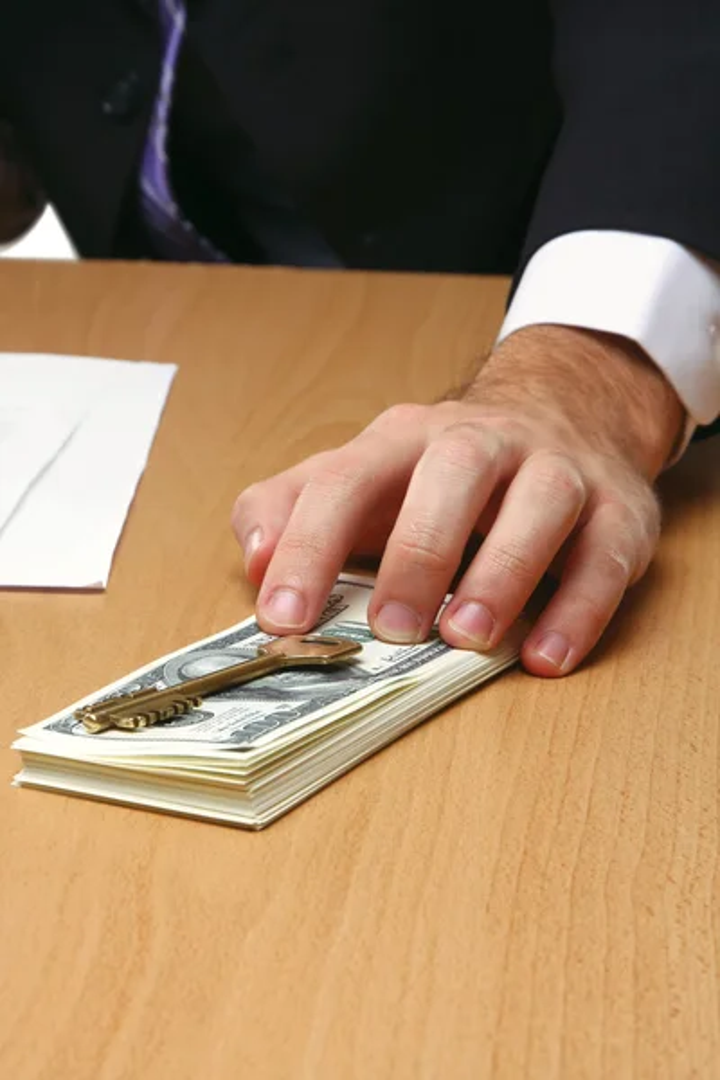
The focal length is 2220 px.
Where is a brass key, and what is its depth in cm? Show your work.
Pixel: (211, 683)
Endpoints: (85, 726), (355, 643)
Apparent span = sqrt((355 - 85)^2 + (726 - 643)^2) = 282 px
Actual span ≈ 7.3 cm
Distance from the camera = focal length * actual span / apparent span = 2220 * 7.3 / 282 = 57.5 cm
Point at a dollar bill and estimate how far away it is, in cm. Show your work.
Pixel: (263, 717)
Endpoints: (18, 778), (519, 648)
Apparent span = sqrt((519 - 18)^2 + (778 - 648)^2) = 518 px
Actual span ≈ 13.2 cm
Distance from the camera = focal length * actual span / apparent span = 2220 * 13.2 / 518 = 56.6 cm
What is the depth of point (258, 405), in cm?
81.3
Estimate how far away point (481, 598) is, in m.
0.611
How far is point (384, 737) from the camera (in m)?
0.573
